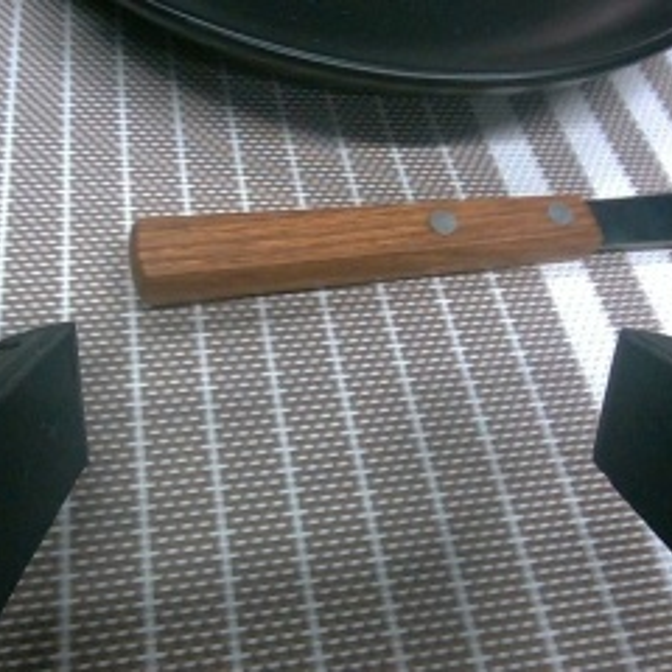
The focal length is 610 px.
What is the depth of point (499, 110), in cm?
15.9
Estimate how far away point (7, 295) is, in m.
0.119
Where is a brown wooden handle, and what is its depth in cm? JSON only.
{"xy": [205, 259], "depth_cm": 11.3}
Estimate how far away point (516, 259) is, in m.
0.131
